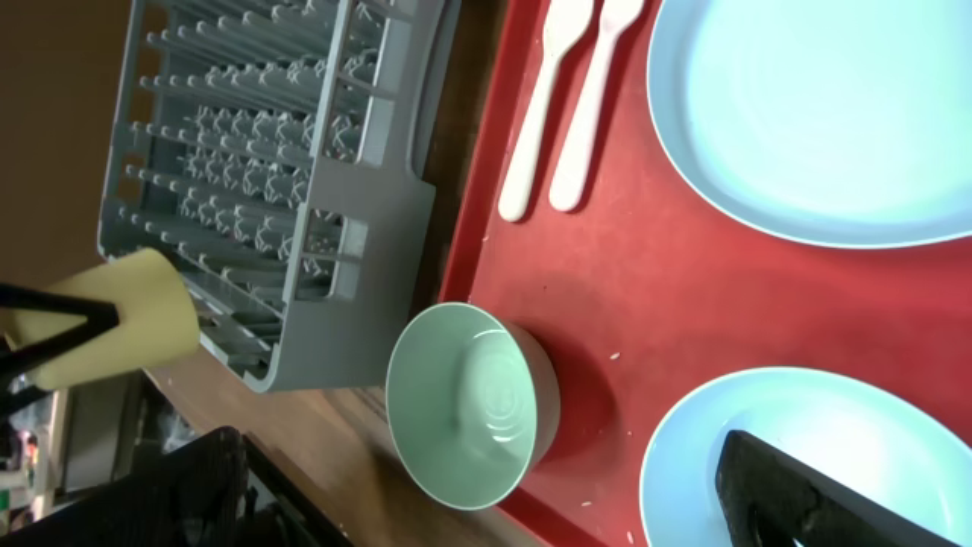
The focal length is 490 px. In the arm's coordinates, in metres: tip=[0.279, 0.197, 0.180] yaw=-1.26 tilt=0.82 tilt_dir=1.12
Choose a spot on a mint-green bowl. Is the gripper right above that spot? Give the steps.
Mint-green bowl: pixel (471, 389)
Where the gripper would land: (697, 381)
Gap right in the image: about -0.155 m
Gap up in the image: about -0.021 m
Image right, in the arm's axes = (cos(yaw), sin(yaw)) = (cos(-1.26), sin(-1.26)) = (0.306, -0.952)
Image up, in the arm's axes = (-sin(yaw), cos(yaw)) = (0.952, 0.306)
Move = gap right * image right + gap up * image up = -0.155 * (0.306, -0.952) + (-0.021) * (0.952, 0.306) = (-0.067, 0.141) m
Goal = tip + move = (0.279, 0.197) + (-0.067, 0.141) = (0.212, 0.338) m
Length of the move = sqrt((-0.067)^2 + 0.141^2) = 0.156 m
Lined up (within 0.02 m)? 0.156 >= 0.02, so no
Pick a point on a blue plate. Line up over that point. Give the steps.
Blue plate: pixel (825, 417)
Where the gripper would land: (697, 381)
Gap right in the image: about 0.045 m
Gap up in the image: about -0.014 m
Image right, in the arm's axes = (cos(yaw), sin(yaw)) = (cos(-1.26), sin(-1.26)) = (0.306, -0.952)
Image up, in the arm's axes = (-sin(yaw), cos(yaw)) = (0.952, 0.306)
Move = gap right * image right + gap up * image up = 0.045 * (0.306, -0.952) + (-0.014) * (0.952, 0.306) = (0.000, -0.047) m
Goal = tip + move = (0.279, 0.197) + (0.000, -0.047) = (0.279, 0.150) m
Length of the move = sqrt(0.000^2 + (-0.047)^2) = 0.047 m
Lined up before the move (within 0.02 m)? 0.047 >= 0.02, so no
